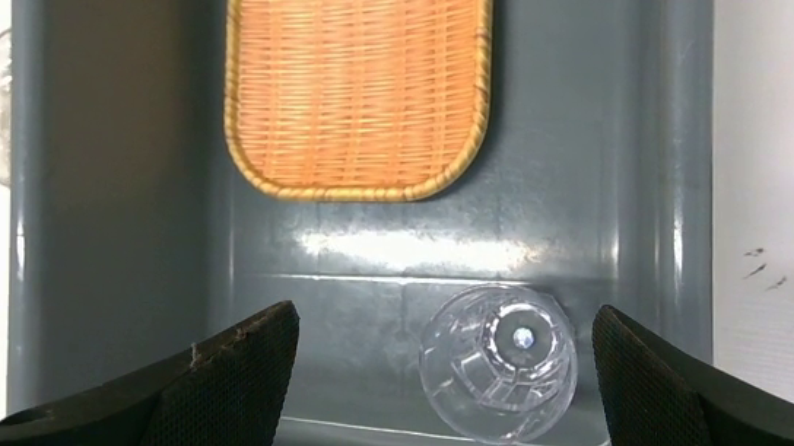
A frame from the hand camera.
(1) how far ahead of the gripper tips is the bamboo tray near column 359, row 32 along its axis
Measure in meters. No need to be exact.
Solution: 0.29
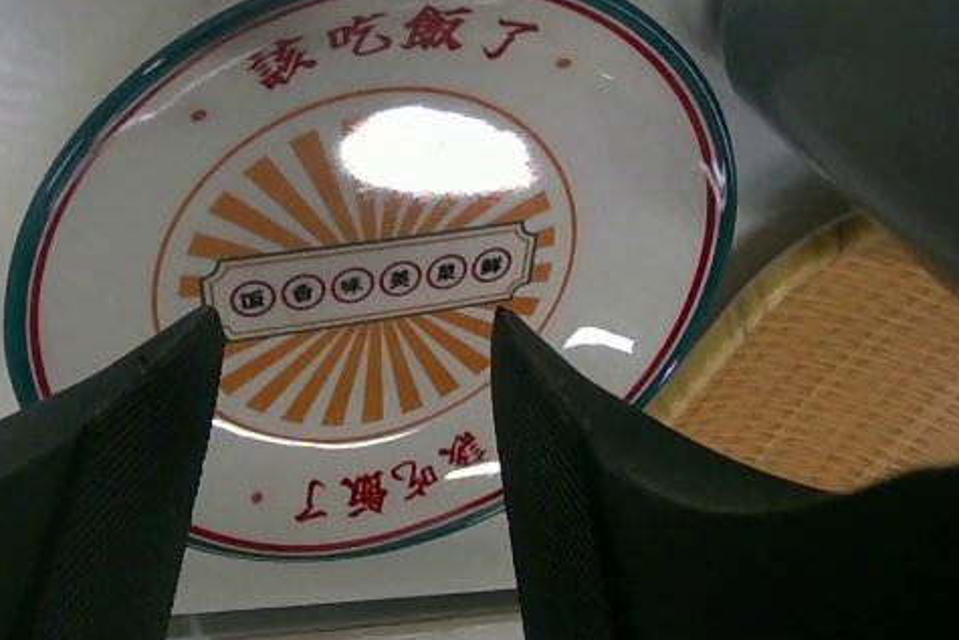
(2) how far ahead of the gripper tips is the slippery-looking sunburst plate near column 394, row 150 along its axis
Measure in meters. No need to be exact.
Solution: 0.06
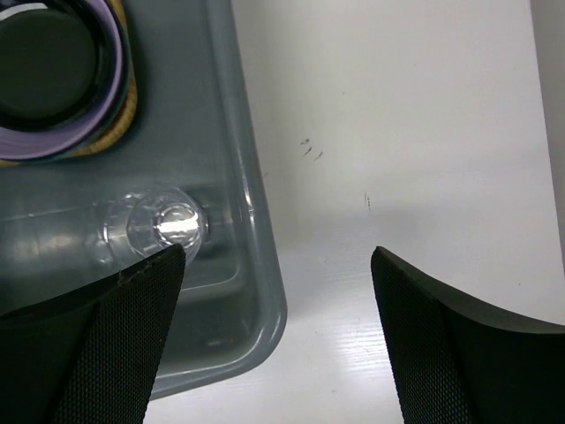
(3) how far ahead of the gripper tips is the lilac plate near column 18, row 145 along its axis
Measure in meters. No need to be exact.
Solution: 0.18
